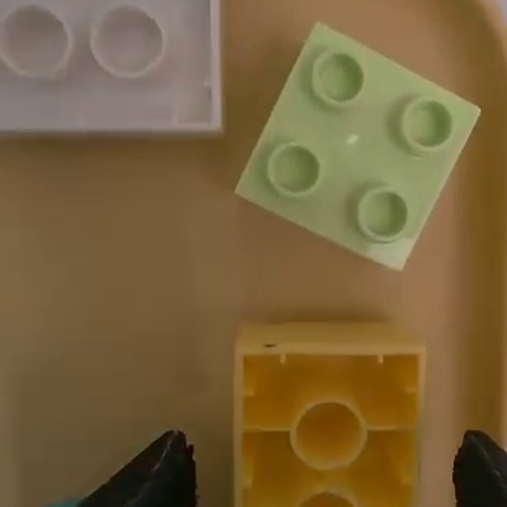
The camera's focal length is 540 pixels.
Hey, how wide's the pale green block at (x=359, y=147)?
3.2 centimeters

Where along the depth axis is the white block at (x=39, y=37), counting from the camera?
9.3 centimeters

